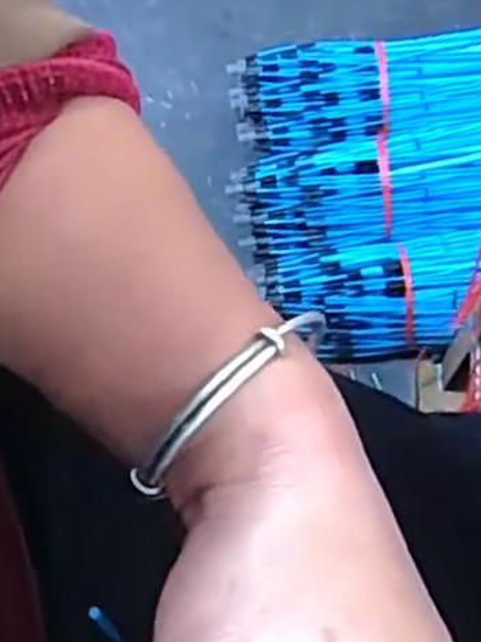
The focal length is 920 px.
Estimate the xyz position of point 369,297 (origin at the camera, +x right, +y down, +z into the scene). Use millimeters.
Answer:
(131, -24, 924)

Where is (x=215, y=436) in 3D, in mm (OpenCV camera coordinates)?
(-5, 25, 197)

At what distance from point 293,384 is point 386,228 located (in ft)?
2.673

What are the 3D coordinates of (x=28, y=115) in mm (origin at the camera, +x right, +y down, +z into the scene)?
(-49, -47, 216)

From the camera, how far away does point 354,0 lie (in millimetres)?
1215

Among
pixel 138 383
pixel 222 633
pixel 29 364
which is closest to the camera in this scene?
pixel 222 633

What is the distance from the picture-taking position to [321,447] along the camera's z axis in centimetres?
19.1

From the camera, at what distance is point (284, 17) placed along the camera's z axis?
121.1 centimetres

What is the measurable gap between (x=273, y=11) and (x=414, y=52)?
256 mm

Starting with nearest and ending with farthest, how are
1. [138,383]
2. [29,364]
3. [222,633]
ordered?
[222,633]
[138,383]
[29,364]

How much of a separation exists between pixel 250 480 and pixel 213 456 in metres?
0.011

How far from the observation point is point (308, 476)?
7.37 inches

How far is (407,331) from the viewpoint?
3.106ft

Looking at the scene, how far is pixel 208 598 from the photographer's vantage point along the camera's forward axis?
7.06 inches

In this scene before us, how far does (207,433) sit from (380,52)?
2.944 feet

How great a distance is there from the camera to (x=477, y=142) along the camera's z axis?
96.2cm

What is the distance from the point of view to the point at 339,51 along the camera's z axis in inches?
40.14

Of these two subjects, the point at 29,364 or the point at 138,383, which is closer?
the point at 138,383

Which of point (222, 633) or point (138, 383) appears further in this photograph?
point (138, 383)

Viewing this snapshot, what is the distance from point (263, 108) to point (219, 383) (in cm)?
87.3

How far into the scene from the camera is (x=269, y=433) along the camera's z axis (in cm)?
19.3

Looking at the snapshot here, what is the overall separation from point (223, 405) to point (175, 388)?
0.012 meters
